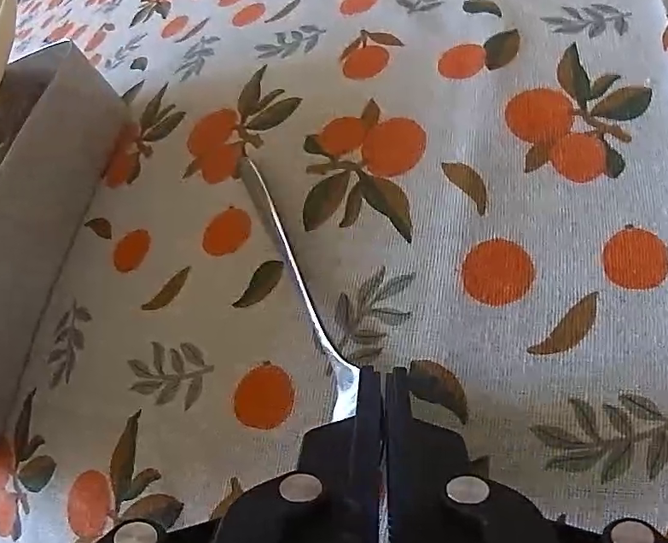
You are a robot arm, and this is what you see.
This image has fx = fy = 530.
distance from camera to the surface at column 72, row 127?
22.4 cm
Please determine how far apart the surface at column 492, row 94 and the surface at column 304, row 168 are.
7.6 cm
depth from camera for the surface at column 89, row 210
23.9 cm
